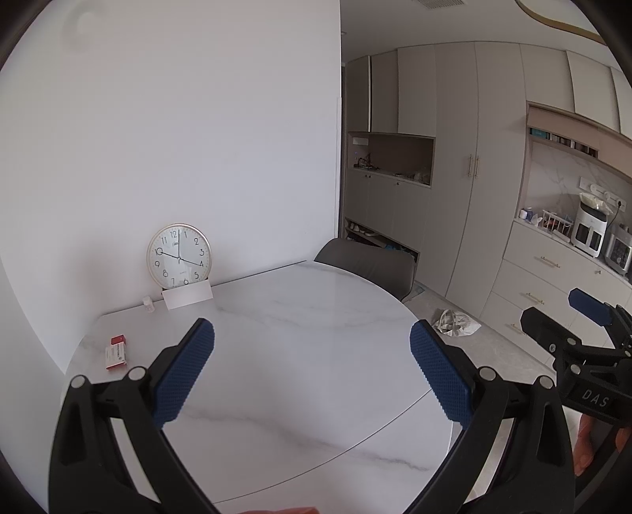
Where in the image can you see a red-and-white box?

(x=117, y=357)

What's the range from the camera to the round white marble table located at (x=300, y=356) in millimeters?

~651 mm

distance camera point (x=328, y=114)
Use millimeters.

~907 mm

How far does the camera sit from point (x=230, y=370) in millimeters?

~592 mm

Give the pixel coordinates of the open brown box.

I don't see an open brown box.

